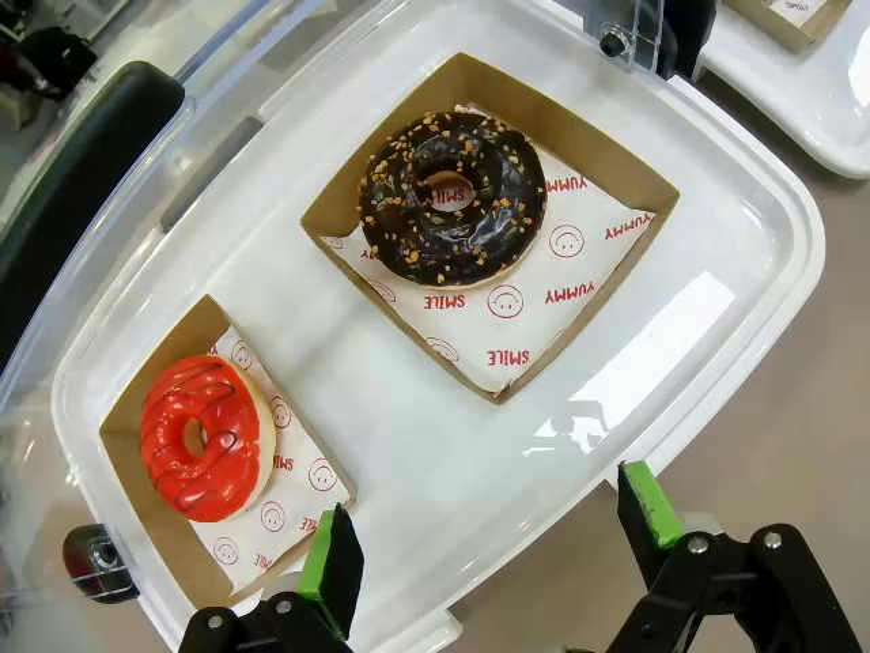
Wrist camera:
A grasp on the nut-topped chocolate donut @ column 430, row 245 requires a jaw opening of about 8.9cm.
